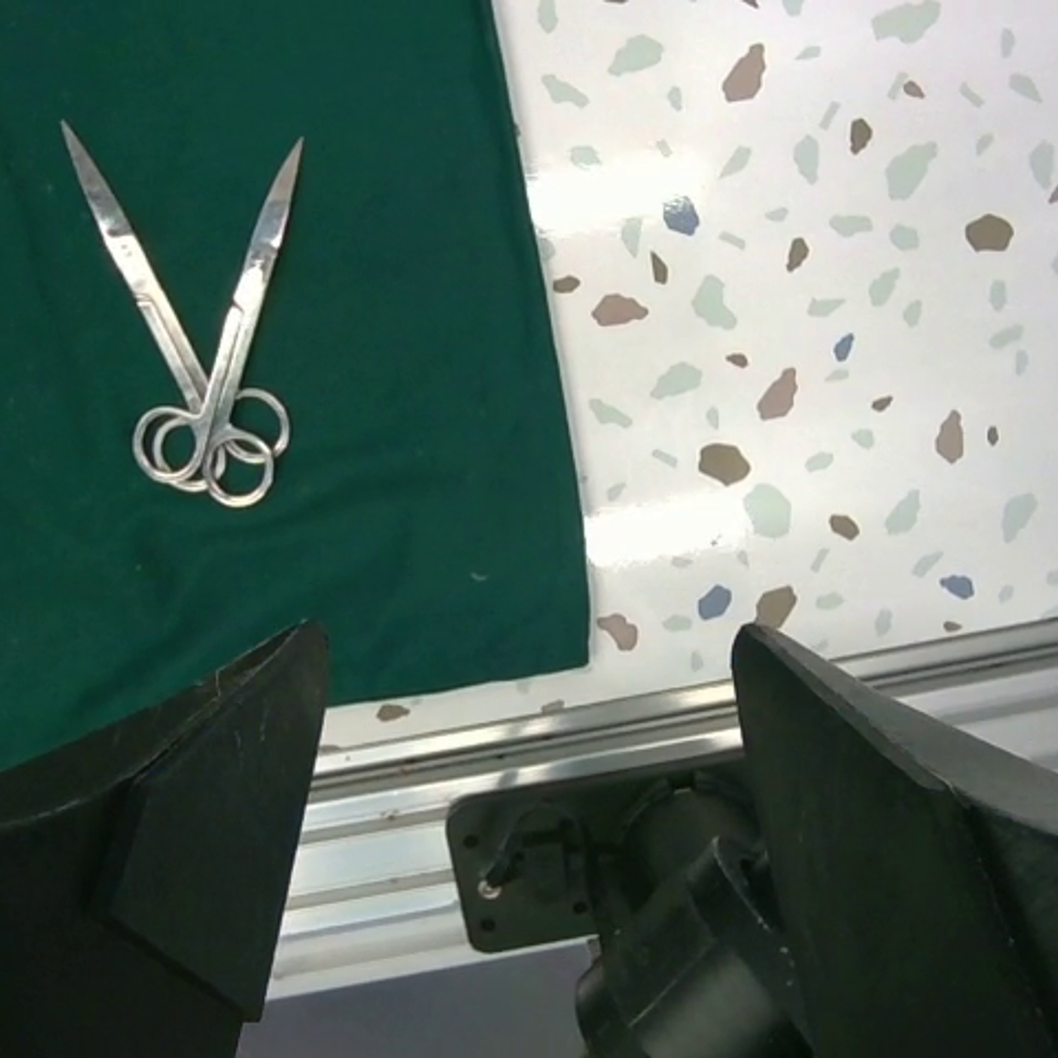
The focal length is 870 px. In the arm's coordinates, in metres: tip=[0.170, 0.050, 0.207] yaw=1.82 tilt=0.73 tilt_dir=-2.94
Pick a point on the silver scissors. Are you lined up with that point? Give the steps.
Silver scissors: pixel (214, 395)
Going straight down, the gripper lands at: (515, 514)
Error right in the picture ≈ -0.113 m
Error up in the picture ≈ 0.046 m
Picture right, in the arm's axes = (cos(yaw), sin(yaw)) = (cos(1.82), sin(1.82)) = (-0.247, 0.969)
Picture up, in the arm's axes = (-sin(yaw), cos(yaw)) = (-0.969, -0.247)
Move = error right × picture right + error up × picture up = -0.113 × (-0.247, 0.969) + 0.046 × (-0.969, -0.247) = (-0.017, -0.121) m
Goal = tip + move = (0.170, 0.050) + (-0.017, -0.121) = (0.153, -0.071) m
Distance to move = √((-0.017)² + (-0.121)²) = 0.122 m
Lined up (within 0.02 m)? 0.122 ≥ 0.02, so no
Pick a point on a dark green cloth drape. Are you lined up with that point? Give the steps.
Dark green cloth drape: pixel (76, 589)
Going straight down, the gripper lands at: (515, 514)
Error right in the picture ≈ -0.172 m
Error up in the picture ≈ -0.028 m
Picture right, in the arm's axes = (cos(yaw), sin(yaw)) = (cos(1.82), sin(1.82)) = (-0.247, 0.969)
Picture up, in the arm's axes = (-sin(yaw), cos(yaw)) = (-0.969, -0.247)
Move = error right × picture right + error up × picture up = -0.172 × (-0.247, 0.969) + (-0.028) × (-0.969, -0.247) = (0.070, -0.160) m
Goal = tip + move = (0.170, 0.050) + (0.070, -0.160) = (0.240, -0.110) m
Distance to move = √(0.070² + (-0.160)²) = 0.175 m
Lined up (within 0.02 m)? 0.175 ≥ 0.02, so no
